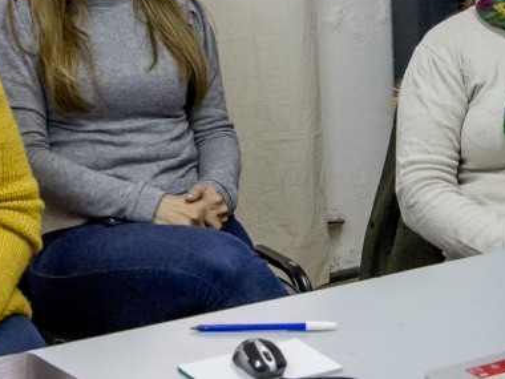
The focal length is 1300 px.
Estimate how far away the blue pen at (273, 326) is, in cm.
152.7
